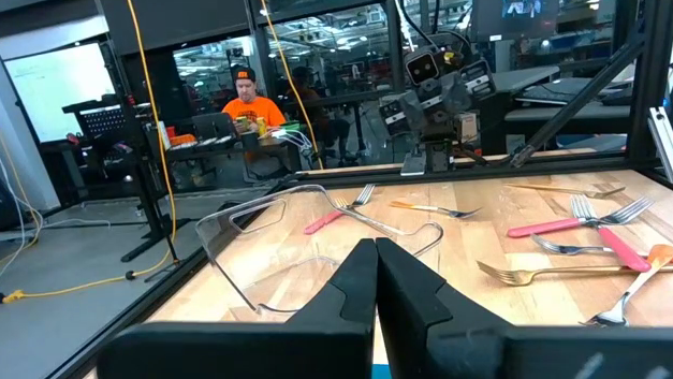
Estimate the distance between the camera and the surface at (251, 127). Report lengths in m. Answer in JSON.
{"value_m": 2.33}

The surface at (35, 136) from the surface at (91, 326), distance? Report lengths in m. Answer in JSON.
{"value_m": 3.08}

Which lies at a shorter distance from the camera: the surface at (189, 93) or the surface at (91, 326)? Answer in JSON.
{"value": "surface at (91, 326)"}

